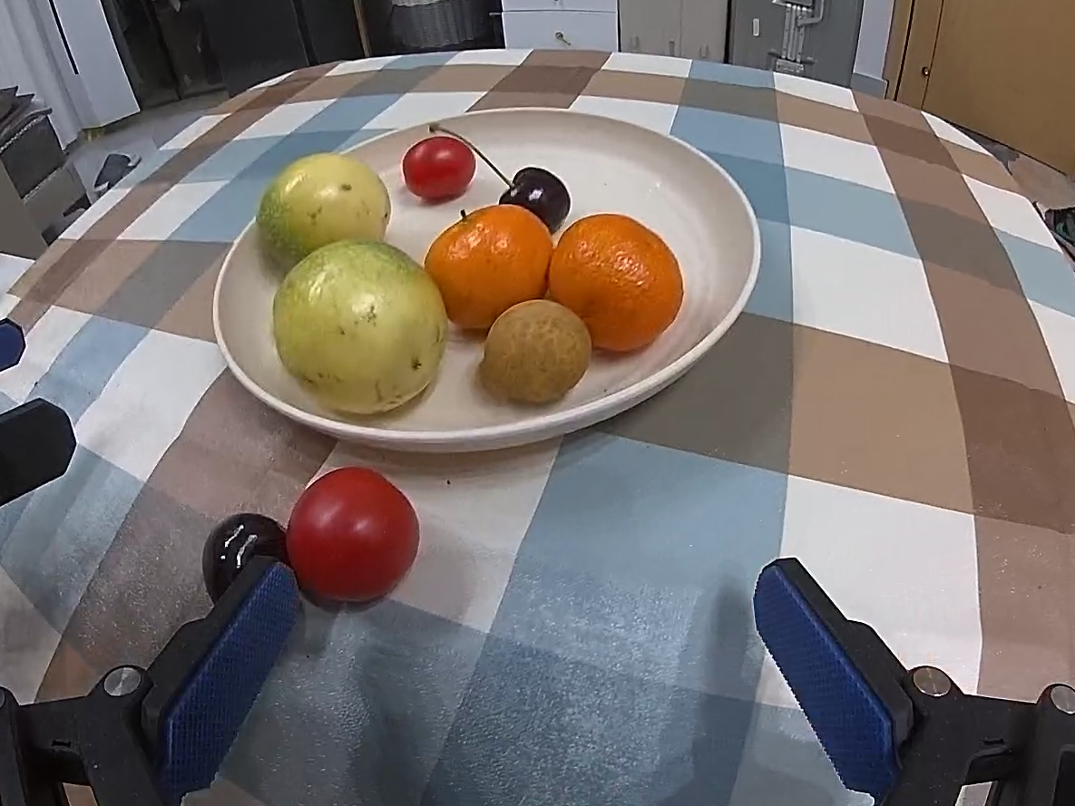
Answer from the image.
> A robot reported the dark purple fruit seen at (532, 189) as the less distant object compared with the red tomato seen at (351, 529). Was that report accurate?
no
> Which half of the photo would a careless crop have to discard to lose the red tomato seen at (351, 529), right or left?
left
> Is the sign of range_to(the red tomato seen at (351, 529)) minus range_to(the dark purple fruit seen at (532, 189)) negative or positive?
negative
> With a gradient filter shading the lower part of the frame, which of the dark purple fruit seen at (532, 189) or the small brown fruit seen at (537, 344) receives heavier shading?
the small brown fruit
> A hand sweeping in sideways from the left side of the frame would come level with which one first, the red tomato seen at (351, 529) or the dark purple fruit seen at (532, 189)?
the red tomato
